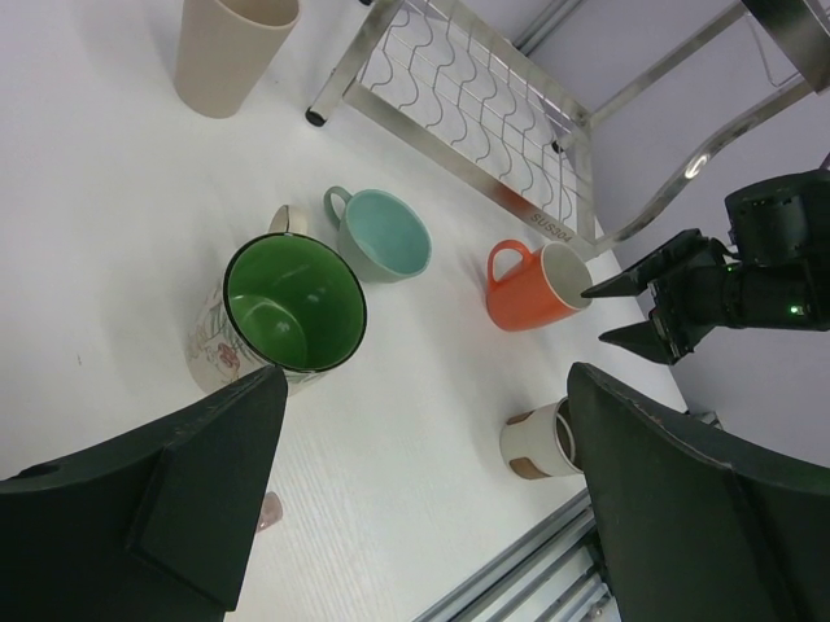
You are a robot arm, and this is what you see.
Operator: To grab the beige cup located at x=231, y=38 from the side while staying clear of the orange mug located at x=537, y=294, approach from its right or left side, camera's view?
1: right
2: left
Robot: 2
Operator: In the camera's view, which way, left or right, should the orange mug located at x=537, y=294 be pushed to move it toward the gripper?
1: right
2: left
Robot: 2
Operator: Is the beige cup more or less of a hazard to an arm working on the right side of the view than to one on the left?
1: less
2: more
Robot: 1
